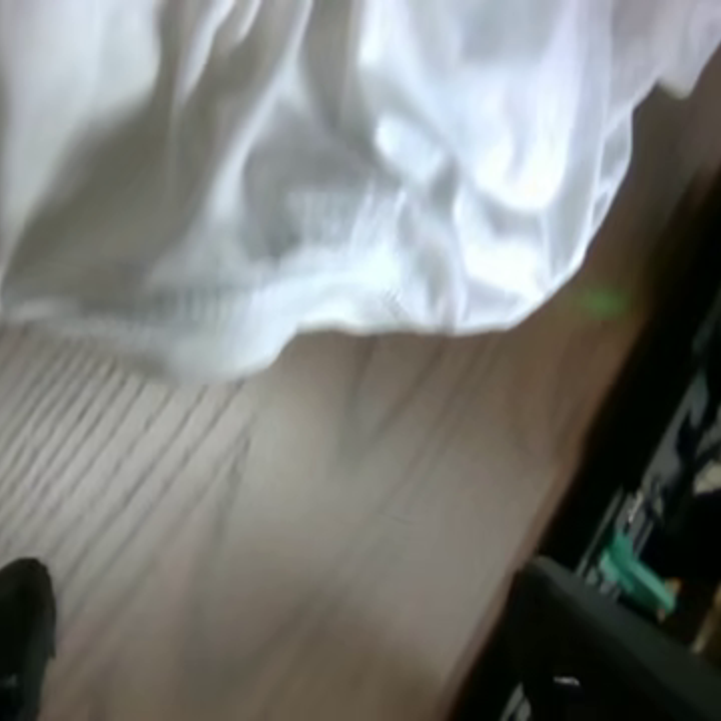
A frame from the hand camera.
What two moves in the plane normal to the approach direction would put the TCP in line with the white cloth at (429, 161)? Reply in plain English.
The offset is 42mm to the right and 41mm up.
How much further along its pointing direction must the tool tip go to reach the level of the white cloth at (429, 161)? Reply in plain English.
Roughly 124mm.
